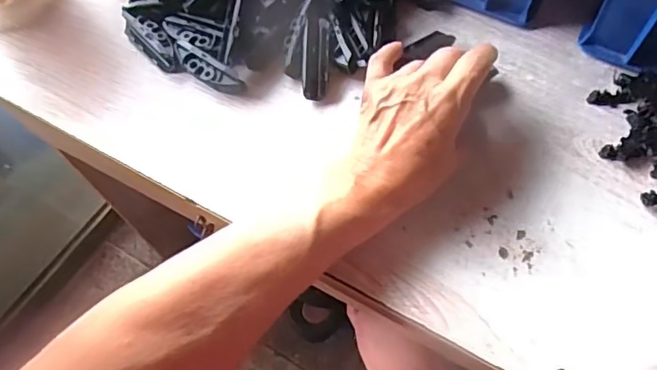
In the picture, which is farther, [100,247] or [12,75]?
[100,247]

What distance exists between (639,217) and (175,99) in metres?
0.381

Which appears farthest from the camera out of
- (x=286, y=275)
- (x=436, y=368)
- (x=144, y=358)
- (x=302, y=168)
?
(x=436, y=368)

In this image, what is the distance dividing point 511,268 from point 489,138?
0.106m

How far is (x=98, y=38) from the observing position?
496 millimetres

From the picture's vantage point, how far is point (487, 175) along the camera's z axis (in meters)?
0.406

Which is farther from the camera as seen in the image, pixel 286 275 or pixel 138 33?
pixel 138 33

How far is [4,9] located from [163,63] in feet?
0.527

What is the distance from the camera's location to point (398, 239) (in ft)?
1.276

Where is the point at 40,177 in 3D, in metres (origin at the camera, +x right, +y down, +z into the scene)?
(-0.647, -0.017, 1.227)

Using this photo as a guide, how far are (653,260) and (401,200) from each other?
0.184 metres

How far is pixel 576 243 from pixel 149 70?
0.379m

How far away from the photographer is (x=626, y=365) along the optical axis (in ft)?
1.109

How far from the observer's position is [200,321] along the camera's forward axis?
11.90 inches

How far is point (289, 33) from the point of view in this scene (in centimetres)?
45.4

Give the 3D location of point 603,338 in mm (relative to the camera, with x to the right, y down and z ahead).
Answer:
(183, 102, 348)

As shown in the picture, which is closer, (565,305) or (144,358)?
(144,358)

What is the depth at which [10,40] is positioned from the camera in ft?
1.624

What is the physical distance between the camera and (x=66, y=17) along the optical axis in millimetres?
509

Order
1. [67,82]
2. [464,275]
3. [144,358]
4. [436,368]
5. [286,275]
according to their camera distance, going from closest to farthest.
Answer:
[144,358]
[286,275]
[464,275]
[67,82]
[436,368]

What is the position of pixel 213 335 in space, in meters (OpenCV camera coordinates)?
(-0.065, 0.086, 0.309)

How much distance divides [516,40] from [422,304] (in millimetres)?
258

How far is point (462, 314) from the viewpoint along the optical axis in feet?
1.184
